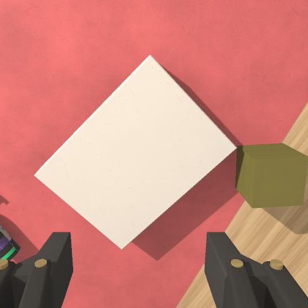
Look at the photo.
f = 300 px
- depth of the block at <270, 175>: 0.245 m
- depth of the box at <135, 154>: 0.248 m
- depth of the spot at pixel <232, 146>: 0.253 m
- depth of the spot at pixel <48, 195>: 0.280 m
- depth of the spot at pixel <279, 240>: 0.313 m
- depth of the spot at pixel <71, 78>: 0.250 m
